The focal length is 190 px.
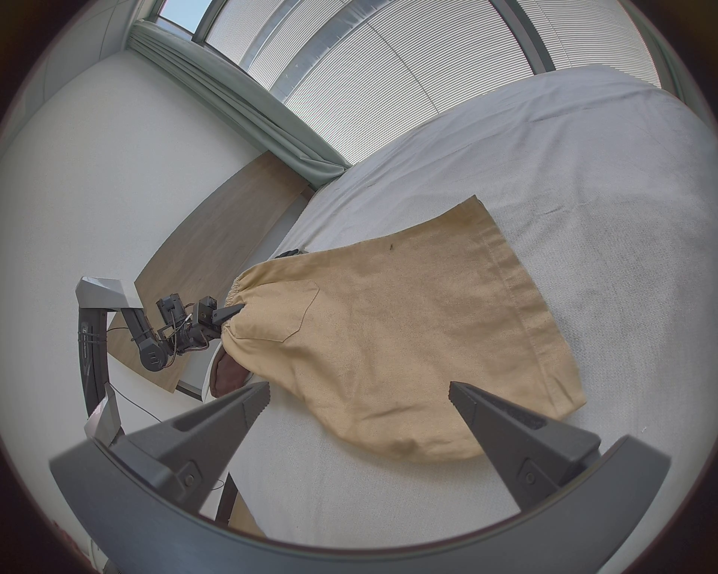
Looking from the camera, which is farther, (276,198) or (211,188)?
(276,198)

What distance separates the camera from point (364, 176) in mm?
711

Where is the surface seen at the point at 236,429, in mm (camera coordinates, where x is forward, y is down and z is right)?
(58, 56, -48)

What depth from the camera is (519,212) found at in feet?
0.570

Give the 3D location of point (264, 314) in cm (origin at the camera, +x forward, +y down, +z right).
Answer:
(27.6, 4.0, -14.2)

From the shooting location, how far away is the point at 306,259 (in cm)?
31.6

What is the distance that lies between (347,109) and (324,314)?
1213 mm

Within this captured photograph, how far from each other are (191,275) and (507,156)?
1.150 metres

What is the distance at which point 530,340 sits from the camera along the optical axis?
114mm

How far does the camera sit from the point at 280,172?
1161 millimetres

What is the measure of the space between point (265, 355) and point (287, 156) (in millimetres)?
1275

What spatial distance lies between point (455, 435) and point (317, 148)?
1.413 m

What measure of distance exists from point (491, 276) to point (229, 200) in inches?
48.19

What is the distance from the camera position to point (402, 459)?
0.403ft

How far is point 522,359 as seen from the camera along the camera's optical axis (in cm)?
11.2

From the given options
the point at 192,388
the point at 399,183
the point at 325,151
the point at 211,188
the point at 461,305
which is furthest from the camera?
the point at 325,151

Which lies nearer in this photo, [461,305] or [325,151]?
[461,305]

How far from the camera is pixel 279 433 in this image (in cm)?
23.0

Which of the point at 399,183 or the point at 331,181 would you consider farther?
the point at 331,181

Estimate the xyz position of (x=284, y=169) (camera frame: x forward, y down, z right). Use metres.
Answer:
(1.187, -0.832, -0.514)

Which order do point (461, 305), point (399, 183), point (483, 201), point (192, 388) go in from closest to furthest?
point (461, 305)
point (483, 201)
point (399, 183)
point (192, 388)

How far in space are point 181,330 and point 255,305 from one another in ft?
0.565

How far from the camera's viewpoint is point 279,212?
1.122 metres
